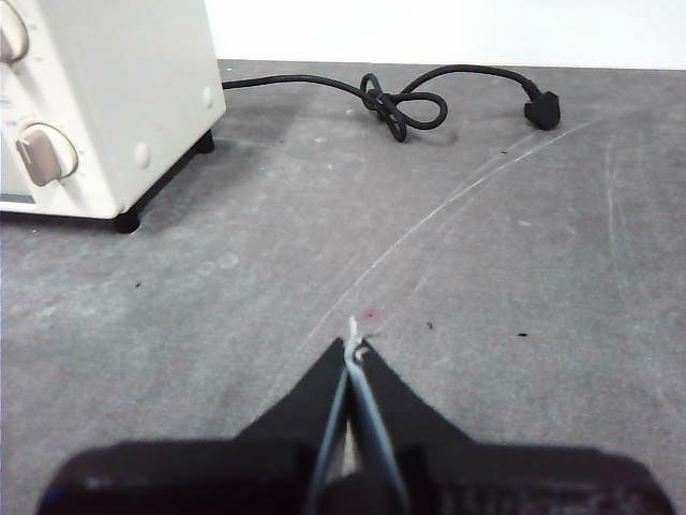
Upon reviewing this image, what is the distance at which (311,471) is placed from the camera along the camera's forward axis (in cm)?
7.1

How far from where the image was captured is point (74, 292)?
0.319m

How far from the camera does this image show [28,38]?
0.864 feet

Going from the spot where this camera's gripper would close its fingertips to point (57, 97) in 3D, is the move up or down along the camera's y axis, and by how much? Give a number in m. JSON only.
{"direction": "up", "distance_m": 0.119}

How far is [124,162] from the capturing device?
0.337 m

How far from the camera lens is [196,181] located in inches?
17.12

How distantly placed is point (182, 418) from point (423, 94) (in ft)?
1.205

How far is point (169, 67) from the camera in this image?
1.242ft

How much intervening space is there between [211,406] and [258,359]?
35mm

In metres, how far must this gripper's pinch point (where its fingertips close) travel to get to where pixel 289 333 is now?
0.157

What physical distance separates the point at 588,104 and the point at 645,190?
197 millimetres

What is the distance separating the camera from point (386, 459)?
3.11 inches

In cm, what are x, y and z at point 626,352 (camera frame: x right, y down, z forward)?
(15.0, 5.3, 26.6)

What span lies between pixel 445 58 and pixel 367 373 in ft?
2.228

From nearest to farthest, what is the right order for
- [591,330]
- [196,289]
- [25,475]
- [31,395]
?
1. [25,475]
2. [31,395]
3. [591,330]
4. [196,289]

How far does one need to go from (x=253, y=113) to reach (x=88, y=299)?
321 millimetres

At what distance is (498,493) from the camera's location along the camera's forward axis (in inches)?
2.08

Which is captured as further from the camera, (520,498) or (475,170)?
(475,170)

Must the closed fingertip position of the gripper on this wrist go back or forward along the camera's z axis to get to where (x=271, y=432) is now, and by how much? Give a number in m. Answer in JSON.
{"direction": "back", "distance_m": 0.054}

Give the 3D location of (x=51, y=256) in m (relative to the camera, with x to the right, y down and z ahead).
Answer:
(-0.216, 0.001, 0.351)

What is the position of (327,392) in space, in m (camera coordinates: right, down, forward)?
(-0.005, 0.027, 0.095)

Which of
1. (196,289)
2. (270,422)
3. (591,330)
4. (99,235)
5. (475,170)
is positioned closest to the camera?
(270,422)

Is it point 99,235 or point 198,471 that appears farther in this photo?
point 99,235

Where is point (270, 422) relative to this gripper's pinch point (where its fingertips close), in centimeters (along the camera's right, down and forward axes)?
(-1.4, 0.3, -5.0)

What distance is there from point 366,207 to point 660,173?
26.0 centimetres

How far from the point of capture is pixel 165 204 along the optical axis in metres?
0.404
